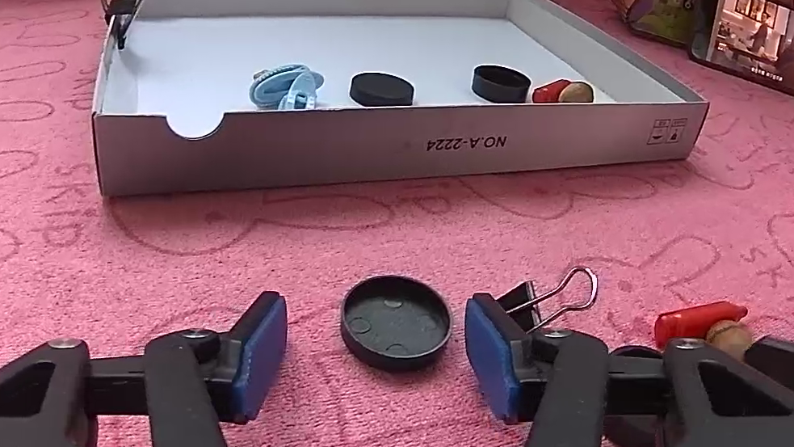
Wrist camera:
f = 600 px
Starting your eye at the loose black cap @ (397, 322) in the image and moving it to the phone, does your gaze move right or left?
Right

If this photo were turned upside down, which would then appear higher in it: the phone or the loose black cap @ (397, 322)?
The loose black cap

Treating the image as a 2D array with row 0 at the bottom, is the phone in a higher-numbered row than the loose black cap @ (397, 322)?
Yes

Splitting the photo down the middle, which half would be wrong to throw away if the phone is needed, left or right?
Right

